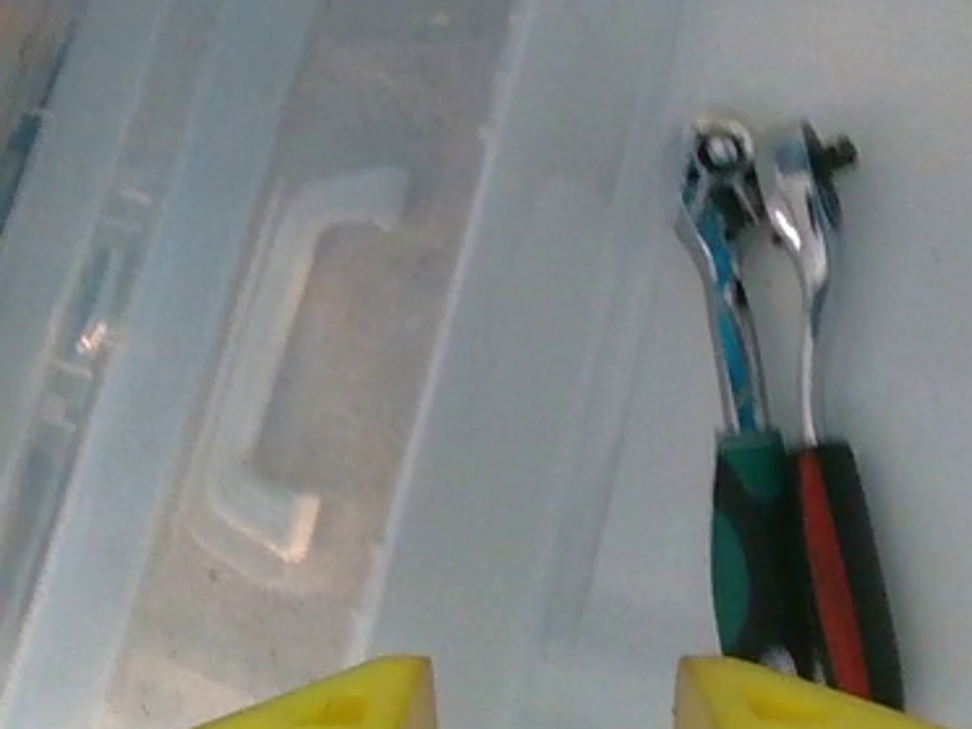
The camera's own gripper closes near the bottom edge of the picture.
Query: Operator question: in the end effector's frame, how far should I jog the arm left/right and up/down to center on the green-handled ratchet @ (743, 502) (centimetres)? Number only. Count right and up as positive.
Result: [+4.5, -7.0]
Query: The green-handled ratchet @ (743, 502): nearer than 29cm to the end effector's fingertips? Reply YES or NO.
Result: YES
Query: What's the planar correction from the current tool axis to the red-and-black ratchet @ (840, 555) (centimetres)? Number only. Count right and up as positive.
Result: [+6.4, -7.1]
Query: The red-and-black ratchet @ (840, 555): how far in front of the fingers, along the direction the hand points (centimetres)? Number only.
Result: 11.1
